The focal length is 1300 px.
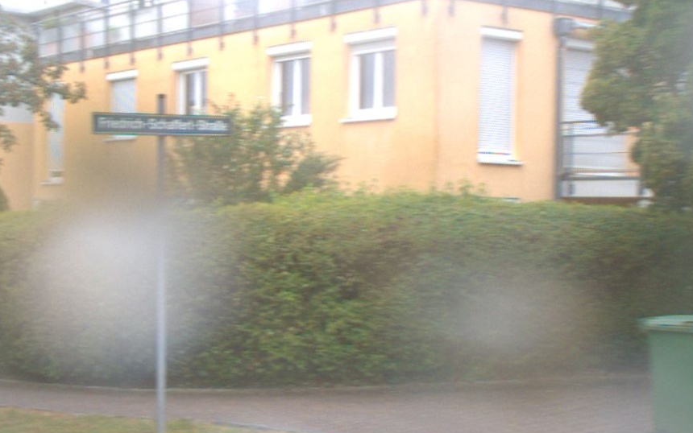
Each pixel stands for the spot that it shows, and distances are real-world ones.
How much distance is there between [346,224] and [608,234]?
303 cm

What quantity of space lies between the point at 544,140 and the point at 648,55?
8663mm

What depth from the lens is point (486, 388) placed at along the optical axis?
14469 millimetres

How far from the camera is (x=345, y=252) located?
49.6 ft

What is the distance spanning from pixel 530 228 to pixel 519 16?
833 centimetres

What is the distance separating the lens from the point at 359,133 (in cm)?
2290

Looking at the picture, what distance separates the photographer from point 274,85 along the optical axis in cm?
2505

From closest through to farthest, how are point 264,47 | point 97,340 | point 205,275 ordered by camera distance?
point 205,275 → point 97,340 → point 264,47

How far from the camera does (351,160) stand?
23.1 m

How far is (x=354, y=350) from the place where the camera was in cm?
1524

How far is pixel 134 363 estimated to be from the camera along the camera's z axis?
16.9 metres

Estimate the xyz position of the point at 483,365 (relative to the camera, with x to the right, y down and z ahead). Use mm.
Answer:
(1579, 1653, 15151)

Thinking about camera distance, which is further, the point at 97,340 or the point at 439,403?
the point at 97,340

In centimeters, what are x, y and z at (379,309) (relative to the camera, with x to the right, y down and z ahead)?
(38, 102, 1498)

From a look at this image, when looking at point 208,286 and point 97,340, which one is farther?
point 97,340

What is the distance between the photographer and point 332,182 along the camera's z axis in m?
20.3

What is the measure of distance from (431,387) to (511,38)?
9.14 m

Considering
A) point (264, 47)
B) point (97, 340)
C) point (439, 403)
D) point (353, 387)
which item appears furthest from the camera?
point (264, 47)

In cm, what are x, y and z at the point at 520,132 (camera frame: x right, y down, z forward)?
(299, -138, 2269)

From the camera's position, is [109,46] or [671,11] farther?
[109,46]

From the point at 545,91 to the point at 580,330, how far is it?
8.60 metres

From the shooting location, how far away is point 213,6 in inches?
1069

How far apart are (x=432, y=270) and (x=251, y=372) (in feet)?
9.11
